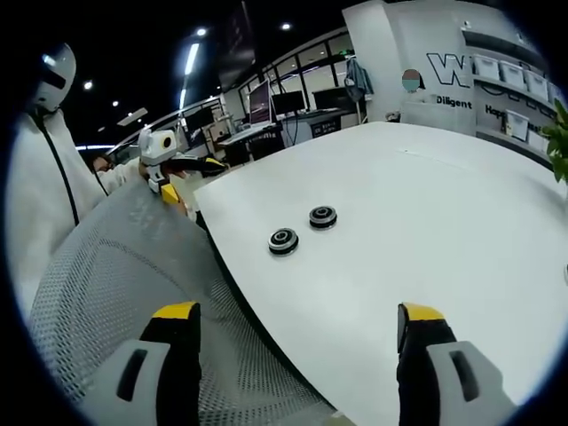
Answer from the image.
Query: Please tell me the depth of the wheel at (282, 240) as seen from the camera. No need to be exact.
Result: About 25 cm
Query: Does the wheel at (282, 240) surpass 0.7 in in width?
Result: Yes
